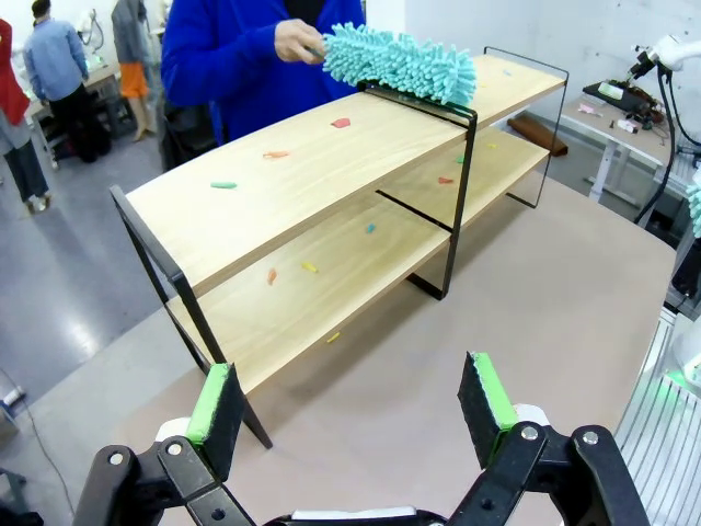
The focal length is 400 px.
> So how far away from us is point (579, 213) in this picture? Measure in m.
About 0.90 m
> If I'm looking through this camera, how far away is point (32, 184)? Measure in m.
About 2.22 m
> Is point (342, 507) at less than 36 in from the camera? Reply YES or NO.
YES
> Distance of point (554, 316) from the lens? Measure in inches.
About 27 in
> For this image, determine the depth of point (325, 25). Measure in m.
About 0.73 m
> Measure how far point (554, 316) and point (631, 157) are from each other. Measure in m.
About 2.94 m
